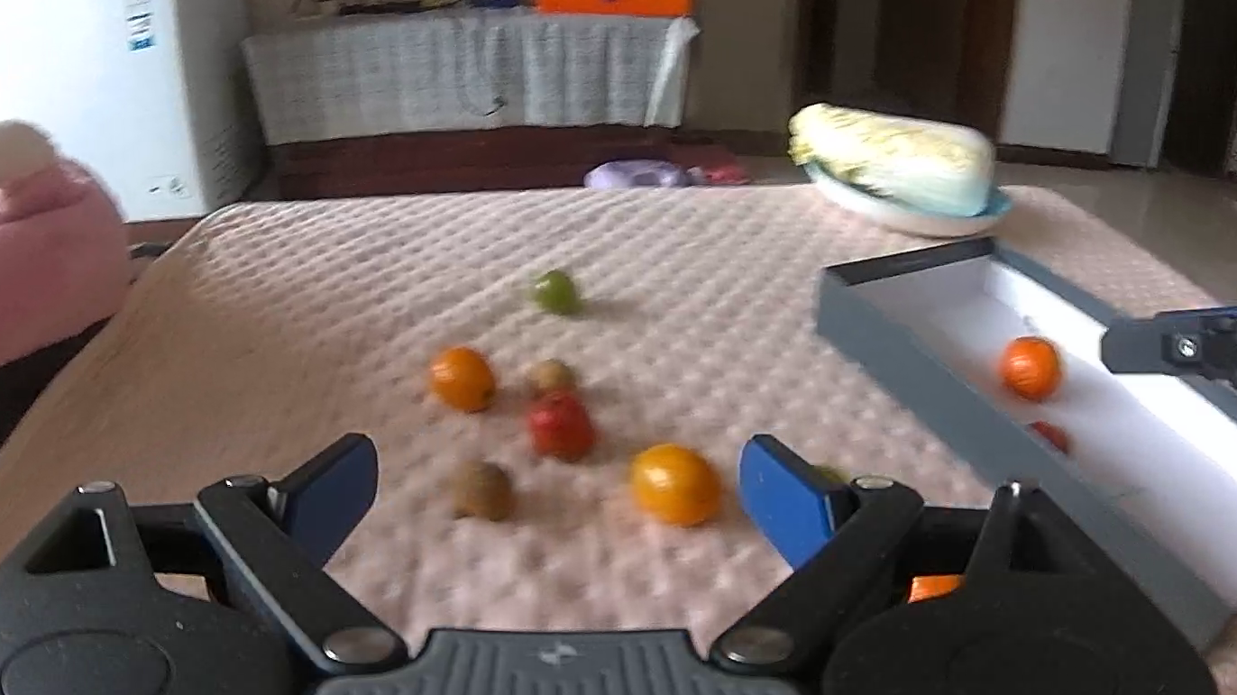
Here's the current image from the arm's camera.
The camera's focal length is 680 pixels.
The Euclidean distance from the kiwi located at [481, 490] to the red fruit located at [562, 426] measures 0.049 m.
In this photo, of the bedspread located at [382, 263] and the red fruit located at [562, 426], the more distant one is the bedspread.
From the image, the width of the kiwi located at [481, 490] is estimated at 0.026 m.
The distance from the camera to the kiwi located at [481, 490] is 0.259 m.
